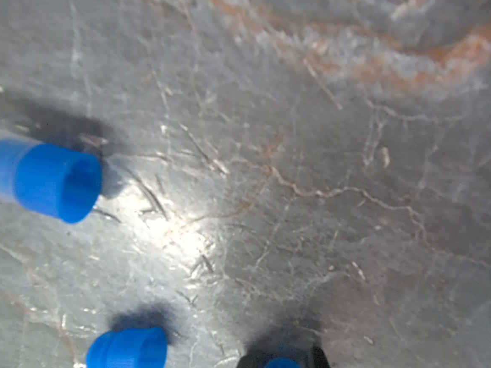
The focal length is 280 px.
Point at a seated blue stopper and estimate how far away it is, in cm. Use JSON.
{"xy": [47, 176], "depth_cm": 6.3}
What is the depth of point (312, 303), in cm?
9.0
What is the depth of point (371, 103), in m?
0.068
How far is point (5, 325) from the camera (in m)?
0.098
